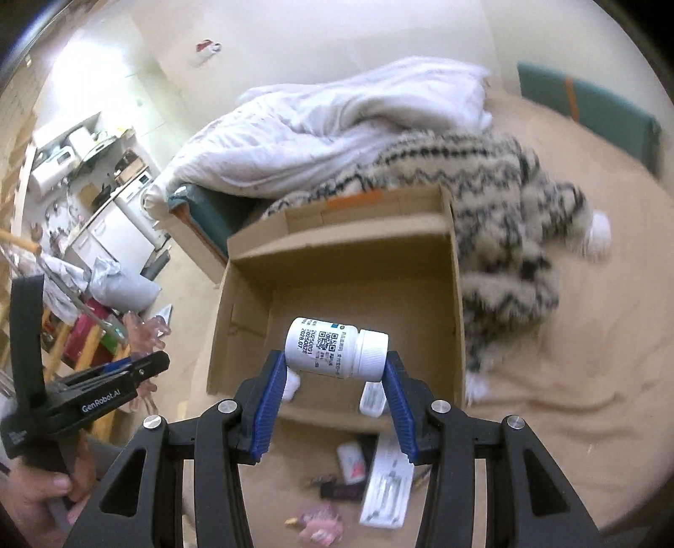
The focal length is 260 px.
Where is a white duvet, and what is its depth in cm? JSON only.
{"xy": [335, 120], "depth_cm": 62.7}
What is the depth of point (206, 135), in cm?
74.2
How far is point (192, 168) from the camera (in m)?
0.513
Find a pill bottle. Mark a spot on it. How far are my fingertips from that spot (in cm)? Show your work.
Where the fingertips would meet: pixel (337, 363), depth ≈ 12.9 cm
Pill bottle: pixel (319, 347), depth ≈ 11.4 cm
Ahead = object depth − fingertip depth = 11.4 − 12.9 = -1.5 cm
Right of the fingertips ≈ -0.8 cm
Down from the fingertips ≈ -1.2 cm
Distance = √(ahead² + right² + down²) = √((-1.5)² + (-0.8)² + (-1.2)²) = 2.1 cm
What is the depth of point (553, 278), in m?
0.221
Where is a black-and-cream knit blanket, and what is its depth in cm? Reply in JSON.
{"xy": [509, 208], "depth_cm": 30.3}
